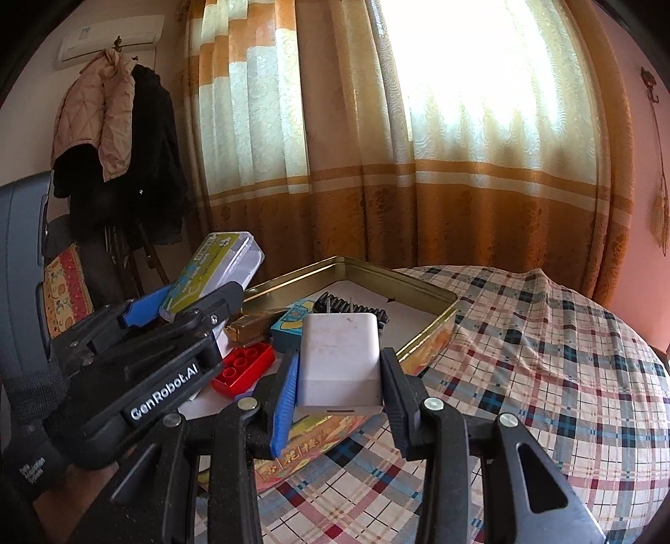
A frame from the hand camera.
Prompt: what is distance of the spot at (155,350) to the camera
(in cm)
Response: The distance from the camera to the spot at (155,350) comes out to 8 centimeters.

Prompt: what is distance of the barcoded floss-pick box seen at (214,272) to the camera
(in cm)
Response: The distance from the camera to the barcoded floss-pick box seen at (214,272) comes out to 15 centimeters.

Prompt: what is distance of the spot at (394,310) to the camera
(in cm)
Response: The distance from the camera to the spot at (394,310) comes out to 31 centimeters.

